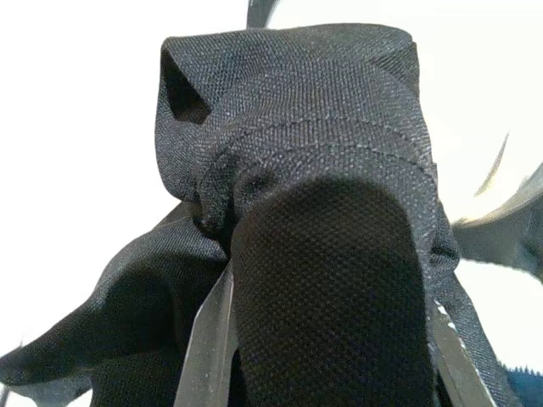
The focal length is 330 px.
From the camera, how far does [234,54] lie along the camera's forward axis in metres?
0.098

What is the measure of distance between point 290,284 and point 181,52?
77 millimetres

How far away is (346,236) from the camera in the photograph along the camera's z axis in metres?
0.067

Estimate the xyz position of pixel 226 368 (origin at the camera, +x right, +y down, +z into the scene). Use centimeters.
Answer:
(-1.0, 3.6, 7.5)

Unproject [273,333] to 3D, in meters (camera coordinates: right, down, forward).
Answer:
(0.001, 0.026, 0.069)

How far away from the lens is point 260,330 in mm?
71

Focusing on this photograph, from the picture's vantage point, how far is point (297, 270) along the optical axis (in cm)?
6.9

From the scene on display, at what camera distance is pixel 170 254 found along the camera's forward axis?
0.354 ft

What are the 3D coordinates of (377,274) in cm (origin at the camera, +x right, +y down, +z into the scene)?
(2.1, 1.3, 6.5)

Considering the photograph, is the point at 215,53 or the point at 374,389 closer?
the point at 374,389

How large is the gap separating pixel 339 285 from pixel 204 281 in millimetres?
58

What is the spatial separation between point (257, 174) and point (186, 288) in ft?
0.169

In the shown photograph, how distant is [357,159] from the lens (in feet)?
0.236

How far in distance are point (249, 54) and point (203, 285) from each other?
0.074 metres

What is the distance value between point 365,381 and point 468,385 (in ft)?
0.097

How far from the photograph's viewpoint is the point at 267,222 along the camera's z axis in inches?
2.90

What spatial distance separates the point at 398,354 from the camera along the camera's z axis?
2.47 inches

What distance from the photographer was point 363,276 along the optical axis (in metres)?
0.065

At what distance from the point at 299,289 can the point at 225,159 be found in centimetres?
3.9

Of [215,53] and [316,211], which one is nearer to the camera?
[316,211]
